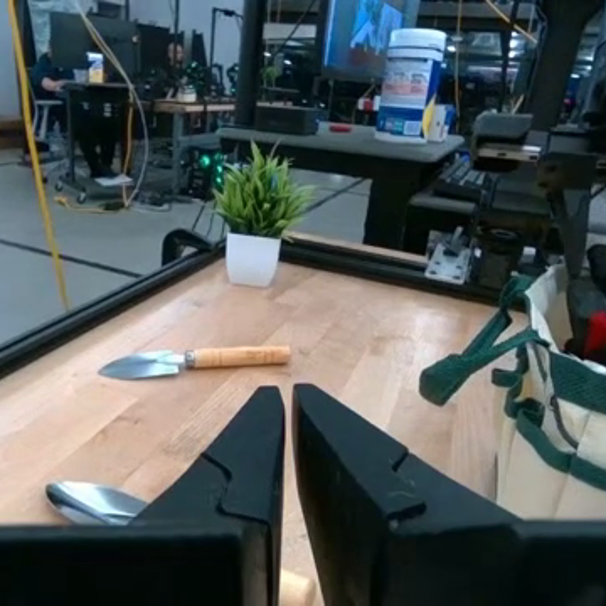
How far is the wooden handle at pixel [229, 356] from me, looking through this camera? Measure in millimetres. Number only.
494
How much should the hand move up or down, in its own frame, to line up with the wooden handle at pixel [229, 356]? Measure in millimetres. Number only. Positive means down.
153
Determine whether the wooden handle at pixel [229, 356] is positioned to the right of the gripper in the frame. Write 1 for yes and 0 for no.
0
